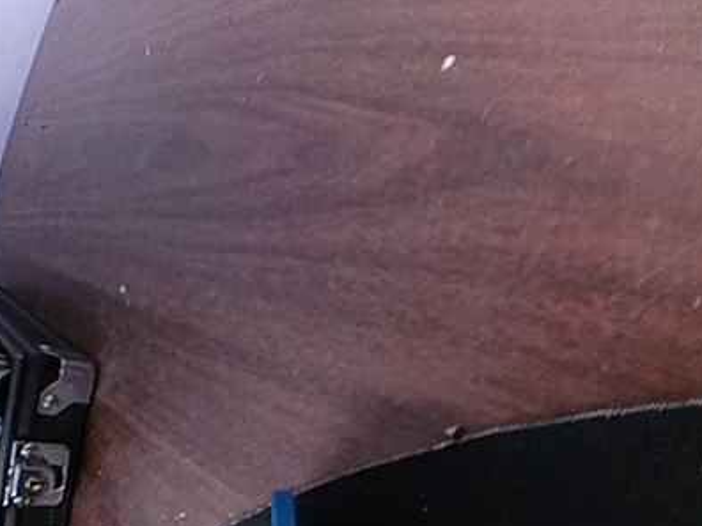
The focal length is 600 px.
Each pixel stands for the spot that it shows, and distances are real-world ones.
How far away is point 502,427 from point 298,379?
0.178 ft

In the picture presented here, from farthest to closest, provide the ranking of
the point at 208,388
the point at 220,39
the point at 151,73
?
the point at 151,73 > the point at 220,39 > the point at 208,388

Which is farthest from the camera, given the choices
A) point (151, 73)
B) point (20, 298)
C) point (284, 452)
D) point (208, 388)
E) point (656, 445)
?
point (20, 298)

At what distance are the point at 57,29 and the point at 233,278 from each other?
33.3cm

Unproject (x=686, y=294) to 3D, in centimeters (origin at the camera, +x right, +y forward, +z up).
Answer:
(5.4, 8.6, -0.4)

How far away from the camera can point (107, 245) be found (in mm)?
229

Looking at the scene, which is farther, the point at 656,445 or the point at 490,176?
the point at 490,176

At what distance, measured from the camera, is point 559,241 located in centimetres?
10.4

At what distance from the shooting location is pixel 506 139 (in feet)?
0.381

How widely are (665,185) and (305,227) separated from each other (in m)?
0.087

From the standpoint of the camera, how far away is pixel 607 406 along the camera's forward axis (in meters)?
0.091

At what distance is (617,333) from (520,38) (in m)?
0.064

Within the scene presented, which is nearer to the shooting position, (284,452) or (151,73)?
(284,452)

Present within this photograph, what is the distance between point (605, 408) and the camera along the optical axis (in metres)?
0.091

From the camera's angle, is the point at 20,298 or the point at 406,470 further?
the point at 20,298

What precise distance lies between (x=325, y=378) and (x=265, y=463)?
1.10 inches

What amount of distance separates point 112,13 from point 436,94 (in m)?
0.245

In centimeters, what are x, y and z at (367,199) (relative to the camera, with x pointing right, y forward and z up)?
(0.4, 13.8, 1.5)

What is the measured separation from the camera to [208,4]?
0.713ft

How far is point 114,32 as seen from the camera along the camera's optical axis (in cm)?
28.7

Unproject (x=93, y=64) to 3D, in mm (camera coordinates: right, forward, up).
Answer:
(-138, 297, 111)

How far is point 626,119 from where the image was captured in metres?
0.099

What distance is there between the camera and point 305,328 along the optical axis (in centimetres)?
14.2
